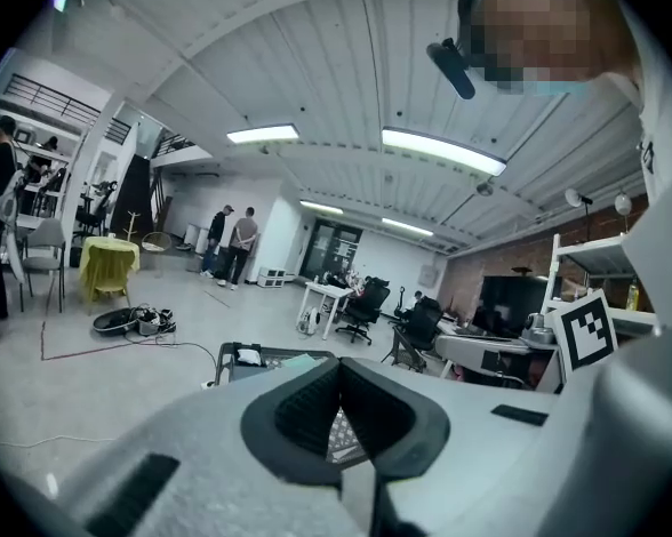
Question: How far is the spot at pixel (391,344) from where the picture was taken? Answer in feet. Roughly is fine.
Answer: 10

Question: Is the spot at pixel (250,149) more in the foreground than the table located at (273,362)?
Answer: No

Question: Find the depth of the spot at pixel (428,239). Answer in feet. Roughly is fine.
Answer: 15

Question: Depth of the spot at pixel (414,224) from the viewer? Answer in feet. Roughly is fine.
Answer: 13

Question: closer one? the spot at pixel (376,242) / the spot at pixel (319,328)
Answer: spot at pixel (319,328)

